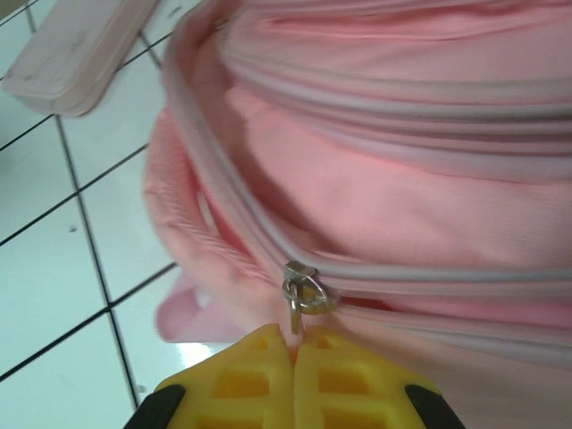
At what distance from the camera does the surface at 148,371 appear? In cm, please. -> Roughly 19.3 cm from the viewpoint.
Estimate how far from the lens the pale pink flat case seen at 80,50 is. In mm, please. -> Depth: 286 mm.
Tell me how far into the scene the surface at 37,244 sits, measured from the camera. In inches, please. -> It's about 10.0 in away.
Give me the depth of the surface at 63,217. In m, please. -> Roughly 0.258 m from the viewpoint.
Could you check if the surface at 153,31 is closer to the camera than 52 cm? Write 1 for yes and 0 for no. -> 1
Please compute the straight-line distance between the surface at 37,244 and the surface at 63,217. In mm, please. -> Roughly 27 mm.
